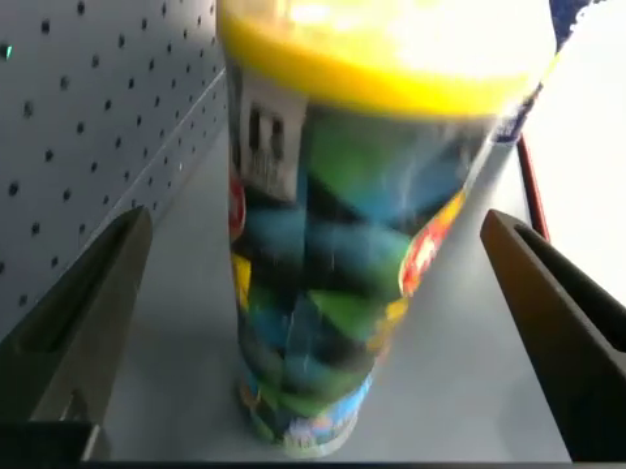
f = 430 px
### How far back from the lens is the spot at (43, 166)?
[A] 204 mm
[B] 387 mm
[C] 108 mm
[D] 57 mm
A

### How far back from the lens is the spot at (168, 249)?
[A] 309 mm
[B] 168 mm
A

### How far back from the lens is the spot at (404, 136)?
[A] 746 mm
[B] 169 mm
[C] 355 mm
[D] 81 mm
D

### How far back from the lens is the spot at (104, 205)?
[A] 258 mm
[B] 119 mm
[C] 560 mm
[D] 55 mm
A

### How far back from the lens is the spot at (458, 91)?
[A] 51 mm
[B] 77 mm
B

